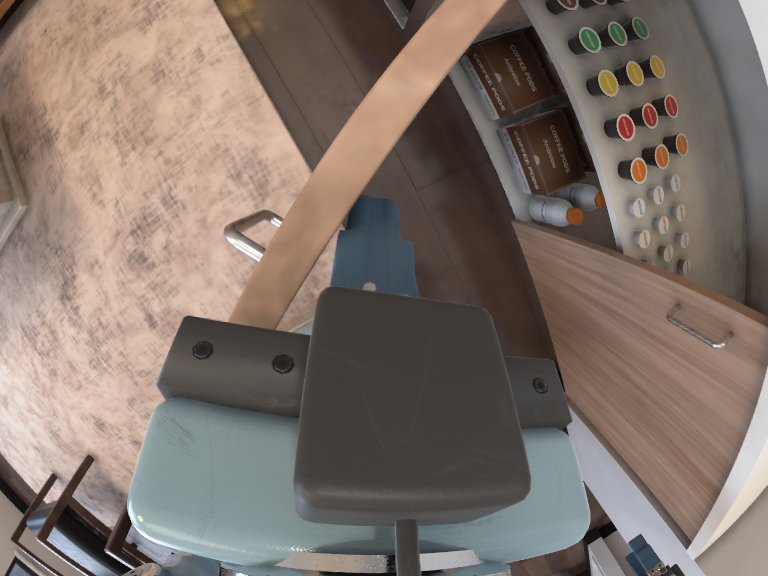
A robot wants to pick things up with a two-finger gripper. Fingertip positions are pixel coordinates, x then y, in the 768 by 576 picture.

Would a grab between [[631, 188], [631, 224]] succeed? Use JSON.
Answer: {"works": true}

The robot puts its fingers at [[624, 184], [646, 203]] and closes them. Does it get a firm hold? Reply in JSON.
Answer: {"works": false, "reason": "slips"}

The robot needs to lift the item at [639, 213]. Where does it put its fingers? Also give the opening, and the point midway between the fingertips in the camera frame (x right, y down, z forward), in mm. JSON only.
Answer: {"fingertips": [[630, 220], [633, 191]], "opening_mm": 53, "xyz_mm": [452, -149, 500]}

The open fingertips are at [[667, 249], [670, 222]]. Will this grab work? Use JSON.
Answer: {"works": false, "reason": "misses"}

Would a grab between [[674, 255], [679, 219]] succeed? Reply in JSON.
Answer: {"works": true}

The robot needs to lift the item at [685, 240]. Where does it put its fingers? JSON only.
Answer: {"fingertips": [[676, 249], [680, 225]]}

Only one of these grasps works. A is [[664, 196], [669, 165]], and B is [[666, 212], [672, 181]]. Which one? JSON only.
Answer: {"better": "A", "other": "finger_hits_object"}

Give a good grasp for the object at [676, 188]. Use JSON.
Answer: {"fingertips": [[668, 195], [669, 168]]}

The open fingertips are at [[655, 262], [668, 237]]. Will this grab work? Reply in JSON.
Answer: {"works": true}

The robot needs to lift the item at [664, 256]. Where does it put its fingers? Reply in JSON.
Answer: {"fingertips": [[658, 263], [665, 237]]}

